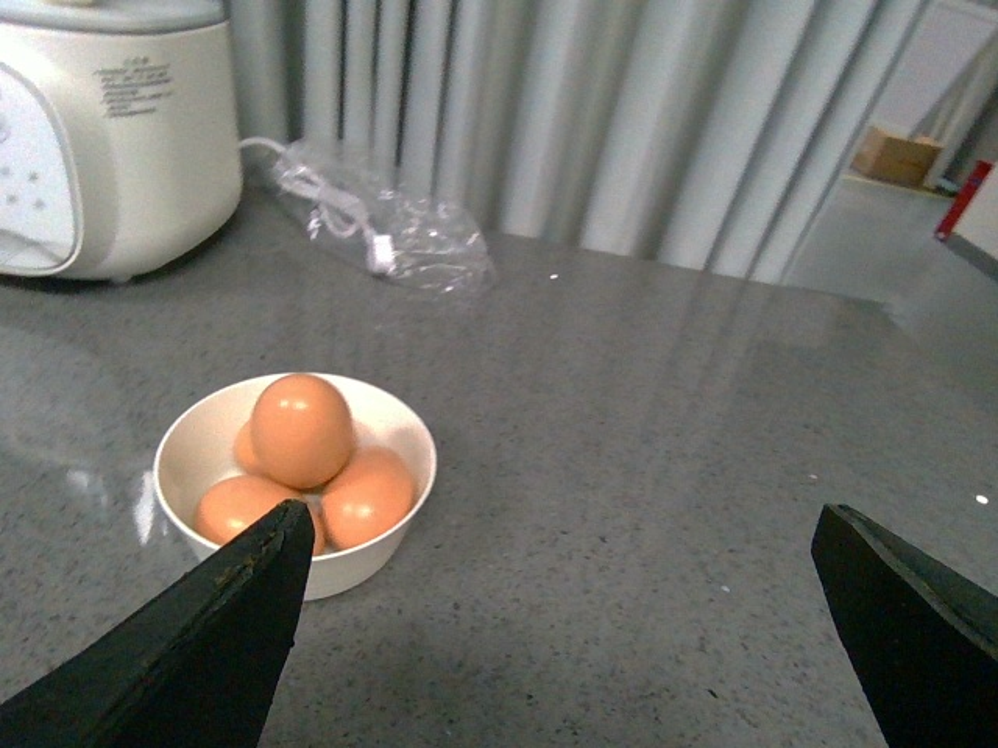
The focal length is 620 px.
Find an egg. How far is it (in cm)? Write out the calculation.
Pixel: (368, 497)
Edge pixels: (328, 536), (402, 462)
Apparent span = √((402 − 328)² + (536 − 462)²) = 105 px
Physical span ≈ 4.6 cm
Distance = focal length × physical span / apparent span = 620 × 4.6 / 105 = 27.2 cm
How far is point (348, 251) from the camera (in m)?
0.542
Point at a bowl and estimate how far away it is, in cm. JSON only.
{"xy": [195, 458], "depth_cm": 28.3}
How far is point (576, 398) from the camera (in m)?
0.433
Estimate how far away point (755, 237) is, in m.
0.672
